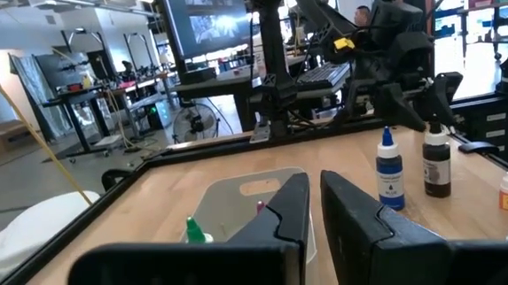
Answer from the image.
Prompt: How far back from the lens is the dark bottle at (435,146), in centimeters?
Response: 39.1

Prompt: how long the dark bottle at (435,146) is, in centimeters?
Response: 11.3

